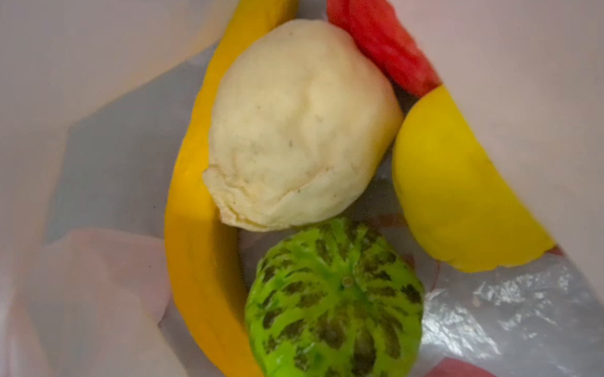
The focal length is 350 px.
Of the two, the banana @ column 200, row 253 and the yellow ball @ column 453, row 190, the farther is the banana.
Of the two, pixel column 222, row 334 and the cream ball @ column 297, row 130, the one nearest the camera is the cream ball @ column 297, row 130.
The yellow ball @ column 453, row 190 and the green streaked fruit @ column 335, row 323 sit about fifty-five millimetres from each other.
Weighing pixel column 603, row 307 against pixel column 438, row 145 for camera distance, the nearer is pixel column 438, row 145.
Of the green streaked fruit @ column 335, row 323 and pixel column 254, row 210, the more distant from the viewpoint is pixel column 254, row 210.
